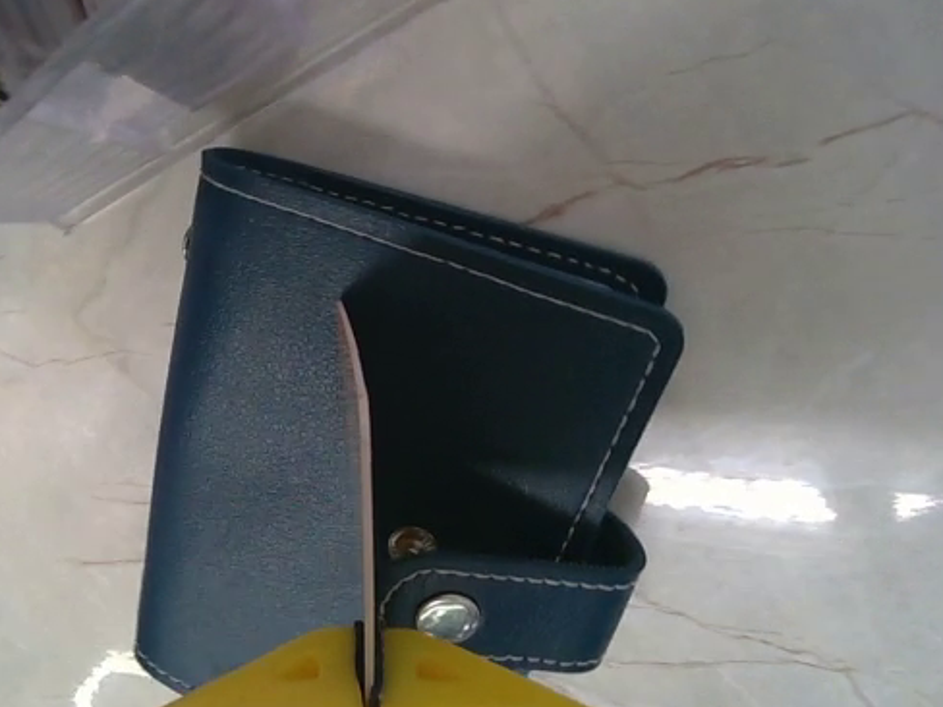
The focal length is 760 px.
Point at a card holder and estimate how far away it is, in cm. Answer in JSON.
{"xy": [520, 346], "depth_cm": 10.9}
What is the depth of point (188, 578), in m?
0.144
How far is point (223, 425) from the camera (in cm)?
13.0
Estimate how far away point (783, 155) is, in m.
0.101
